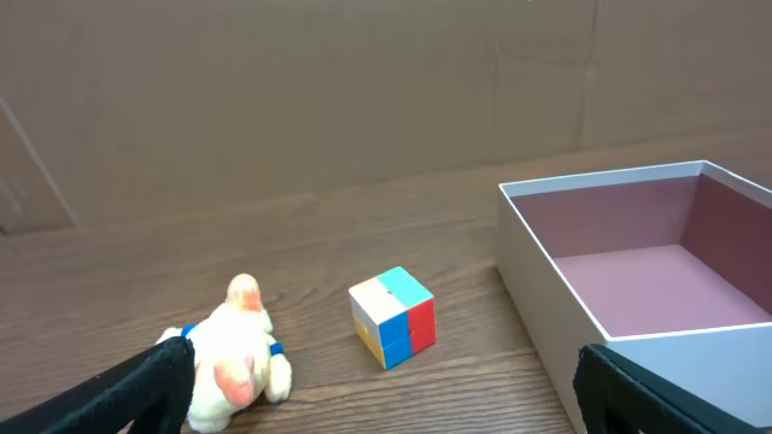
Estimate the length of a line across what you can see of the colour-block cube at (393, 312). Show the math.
Real size: about 6.6 cm
Opposite edges: (376, 277), (414, 354)
Size in pixels = sqrt((414 - 376)^2 + (354 - 277)^2) = 86 px
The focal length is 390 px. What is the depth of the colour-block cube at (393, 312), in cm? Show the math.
Distance from the camera = focal length * real size / size in pixels = 390 * 6.6 / 86 = 29.9 cm
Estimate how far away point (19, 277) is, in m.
0.471
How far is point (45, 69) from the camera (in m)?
0.487
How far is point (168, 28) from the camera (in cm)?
48.2
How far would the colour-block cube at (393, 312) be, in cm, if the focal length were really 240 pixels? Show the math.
Distance from the camera = focal length * real size / size in pixels = 240 * 6.6 / 86 = 18.4 cm
